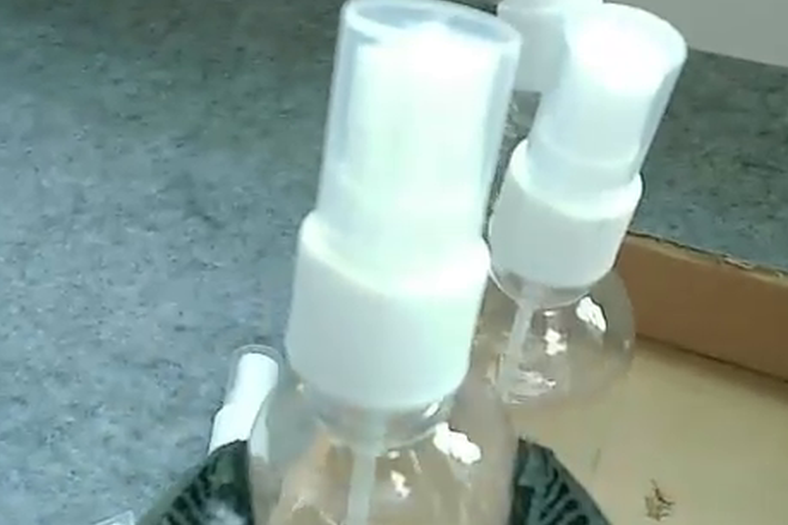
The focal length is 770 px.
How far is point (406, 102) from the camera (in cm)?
6.9
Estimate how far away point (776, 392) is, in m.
0.24
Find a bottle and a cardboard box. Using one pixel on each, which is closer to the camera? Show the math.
Bottle: at (557, 328), depth ≈ 14.4 cm
Cardboard box: at (778, 417), depth ≈ 23.5 cm
Compare the depths: 14.4 < 23.5
Answer: bottle
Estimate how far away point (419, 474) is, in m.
0.10
